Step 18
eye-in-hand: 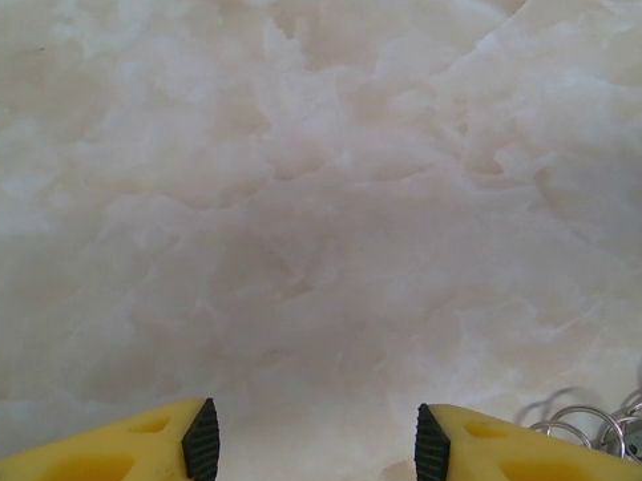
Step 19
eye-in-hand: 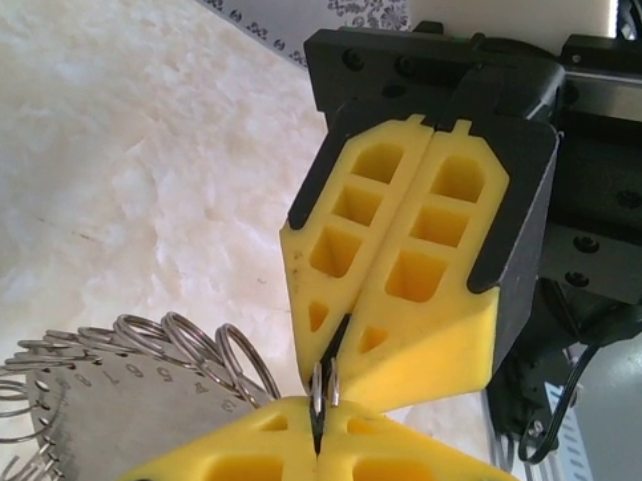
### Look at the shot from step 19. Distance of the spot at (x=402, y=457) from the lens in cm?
7.2 cm

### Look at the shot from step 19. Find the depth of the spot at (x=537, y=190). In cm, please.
10.3 cm

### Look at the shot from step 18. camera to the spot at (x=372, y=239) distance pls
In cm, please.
19.4 cm

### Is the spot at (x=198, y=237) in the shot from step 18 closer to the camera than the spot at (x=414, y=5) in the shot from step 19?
nope

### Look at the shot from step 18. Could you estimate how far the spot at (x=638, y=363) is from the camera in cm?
18.3 cm

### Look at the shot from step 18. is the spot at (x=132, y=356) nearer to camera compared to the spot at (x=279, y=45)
yep

